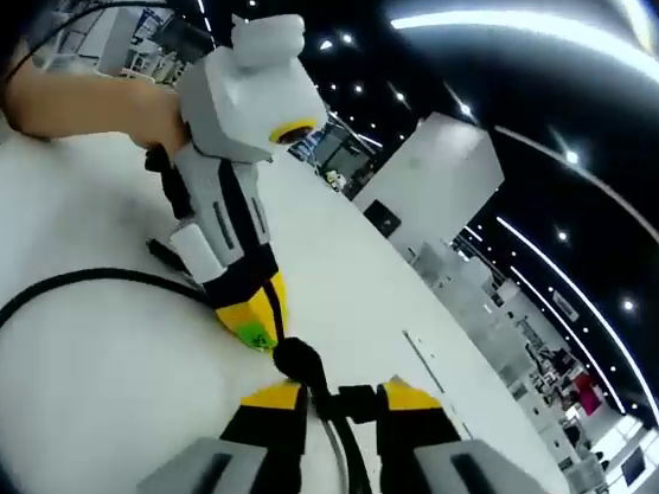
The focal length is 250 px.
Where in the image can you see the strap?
(300, 361)

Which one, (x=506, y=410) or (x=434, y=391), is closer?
(x=434, y=391)

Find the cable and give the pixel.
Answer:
[24, 296]

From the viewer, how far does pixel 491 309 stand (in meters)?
0.85

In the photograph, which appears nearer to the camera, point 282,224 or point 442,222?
point 282,224

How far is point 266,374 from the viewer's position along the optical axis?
0.14 meters

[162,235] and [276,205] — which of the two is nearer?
[162,235]

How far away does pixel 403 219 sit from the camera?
2.85 m

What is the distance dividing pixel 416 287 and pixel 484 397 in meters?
0.44

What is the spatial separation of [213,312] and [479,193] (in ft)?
11.52

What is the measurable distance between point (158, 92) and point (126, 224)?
0.10 metres

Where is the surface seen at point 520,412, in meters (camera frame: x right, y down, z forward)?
(0.605, 0.517, 0.479)

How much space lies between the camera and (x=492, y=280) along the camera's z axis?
206.4 centimetres

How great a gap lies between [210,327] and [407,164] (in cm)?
329.4

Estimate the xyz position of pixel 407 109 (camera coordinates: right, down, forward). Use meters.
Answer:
(1.333, -2.444, 3.769)

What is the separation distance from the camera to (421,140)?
3.02 meters

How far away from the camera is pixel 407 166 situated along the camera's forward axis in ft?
9.89

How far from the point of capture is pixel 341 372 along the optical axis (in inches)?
7.46

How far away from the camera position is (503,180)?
288.5cm
